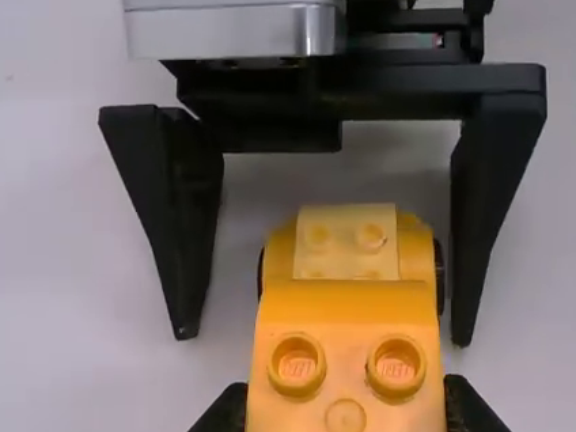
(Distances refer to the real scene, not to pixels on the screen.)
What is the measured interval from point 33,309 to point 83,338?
0.090 ft

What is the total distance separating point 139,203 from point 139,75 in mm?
142

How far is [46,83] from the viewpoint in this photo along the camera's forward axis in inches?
11.76

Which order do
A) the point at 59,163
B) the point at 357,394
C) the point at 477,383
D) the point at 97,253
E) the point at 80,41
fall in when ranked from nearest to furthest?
the point at 357,394
the point at 477,383
the point at 97,253
the point at 59,163
the point at 80,41

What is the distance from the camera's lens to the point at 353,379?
0.283ft

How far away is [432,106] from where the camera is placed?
158 mm

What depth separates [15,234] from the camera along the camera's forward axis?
0.790 feet

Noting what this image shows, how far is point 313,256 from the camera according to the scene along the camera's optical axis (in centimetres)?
16.2

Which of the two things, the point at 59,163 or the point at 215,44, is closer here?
the point at 215,44

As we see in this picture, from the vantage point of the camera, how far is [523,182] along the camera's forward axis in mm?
213

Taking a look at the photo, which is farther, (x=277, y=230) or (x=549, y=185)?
(x=549, y=185)

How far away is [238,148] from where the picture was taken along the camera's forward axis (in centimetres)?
21.4

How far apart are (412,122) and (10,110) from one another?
20.7cm

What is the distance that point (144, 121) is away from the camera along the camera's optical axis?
165 millimetres

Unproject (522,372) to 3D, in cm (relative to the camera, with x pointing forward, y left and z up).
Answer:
(17.0, -7.8, -5.3)

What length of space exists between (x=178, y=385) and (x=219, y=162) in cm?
8.6

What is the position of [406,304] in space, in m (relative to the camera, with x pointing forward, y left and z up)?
(0.095, -0.022, -0.016)

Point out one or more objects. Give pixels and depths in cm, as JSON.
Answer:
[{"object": "studded yellow block", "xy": [344, 355], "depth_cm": 8.9}]
